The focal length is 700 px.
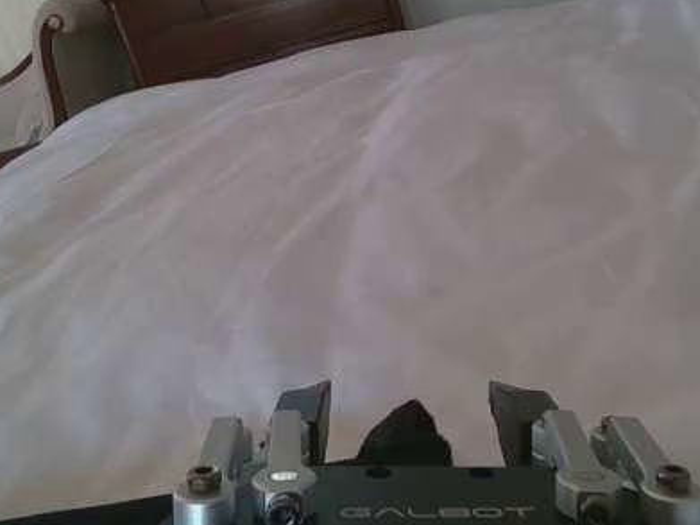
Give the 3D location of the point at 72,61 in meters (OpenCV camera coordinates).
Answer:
(-1.109, -0.805, 2.825)

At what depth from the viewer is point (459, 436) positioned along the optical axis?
10.72 inches

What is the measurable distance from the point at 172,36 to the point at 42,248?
2.47m

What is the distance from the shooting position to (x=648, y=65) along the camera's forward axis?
59.9cm

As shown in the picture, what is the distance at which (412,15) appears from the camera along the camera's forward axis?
10.418 ft

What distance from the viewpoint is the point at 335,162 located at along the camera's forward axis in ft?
1.97

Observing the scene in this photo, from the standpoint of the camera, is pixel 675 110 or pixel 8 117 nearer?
pixel 675 110

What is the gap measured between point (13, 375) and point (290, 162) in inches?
12.10

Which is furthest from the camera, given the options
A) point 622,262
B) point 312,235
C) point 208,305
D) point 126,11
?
point 126,11

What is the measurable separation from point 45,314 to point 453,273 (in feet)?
0.93

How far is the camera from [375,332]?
354mm

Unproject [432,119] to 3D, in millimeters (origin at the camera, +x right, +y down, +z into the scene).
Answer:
(74, -128, 621)

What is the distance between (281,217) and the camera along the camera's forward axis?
0.52 metres

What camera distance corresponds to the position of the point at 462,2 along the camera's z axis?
3125mm

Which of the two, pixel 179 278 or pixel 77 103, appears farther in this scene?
pixel 77 103

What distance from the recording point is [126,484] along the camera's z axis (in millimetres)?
312

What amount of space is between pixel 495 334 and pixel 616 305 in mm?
56

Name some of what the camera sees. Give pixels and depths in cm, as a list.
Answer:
- white bed (532, 185): 44.5 cm
